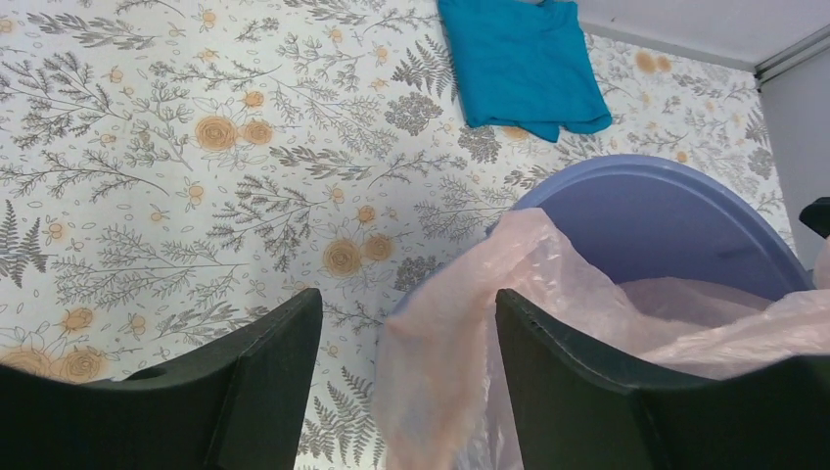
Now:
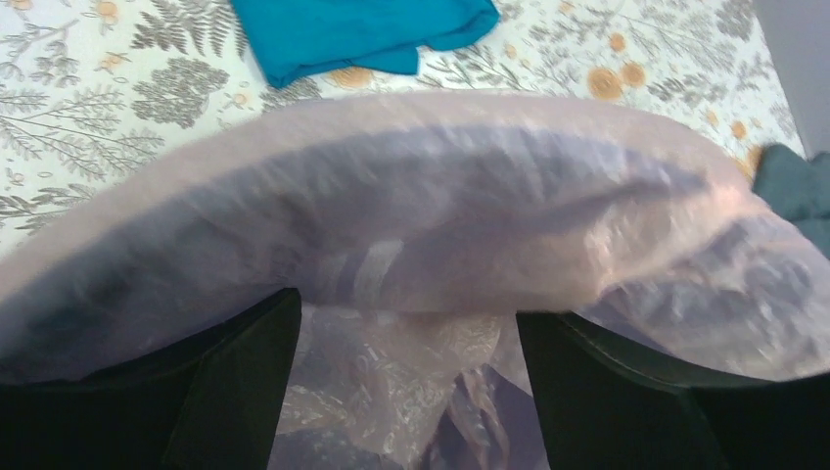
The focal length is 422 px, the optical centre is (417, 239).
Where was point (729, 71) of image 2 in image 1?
[753, 197]
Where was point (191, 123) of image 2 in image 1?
[416, 134]
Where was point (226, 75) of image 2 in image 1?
[441, 110]
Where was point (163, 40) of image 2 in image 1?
[409, 79]
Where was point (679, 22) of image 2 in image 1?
[723, 155]
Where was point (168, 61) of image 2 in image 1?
[410, 92]
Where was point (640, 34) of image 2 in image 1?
[697, 156]
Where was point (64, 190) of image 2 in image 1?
[336, 153]
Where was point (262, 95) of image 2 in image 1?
[461, 129]
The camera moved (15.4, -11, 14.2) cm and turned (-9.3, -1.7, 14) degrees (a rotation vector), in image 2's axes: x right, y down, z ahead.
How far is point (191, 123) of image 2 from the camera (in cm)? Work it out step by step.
Match in image 1: (416, 134)
Lens distortion: small
Without the rotation = (416, 134) rotated by (9.3, 1.7, -14) degrees = (393, 60)
Shift in x = 393 - 191 = 202 px
Pixels from centre = 393 - 417 = -24 px
Depth = (focal length * move right - pixels from centre * move ahead) / shift = (422 * 15.4 - (-24) * 14.2) / 202 = (6498.8 - (-340.8)) / 202 = 6839.6 / 202 = 33.9 cm
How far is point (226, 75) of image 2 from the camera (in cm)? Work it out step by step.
Match in image 1: (441, 110)
Lens distortion: small
Without the rotation = (441, 110) rotated by (9.3, 1.7, -14) degrees = (413, 27)
Shift in x = 413 - 226 = 187 px
Pixels from centre = 413 - 417 = -4 px
Depth = (focal length * move right - pixels from centre * move ahead) / shift = (422 * 15.4 - (-4) * 14.2) / 187 = (6498.8 - (-56.8)) / 187 = 6555.6 / 187 = 35.1 cm
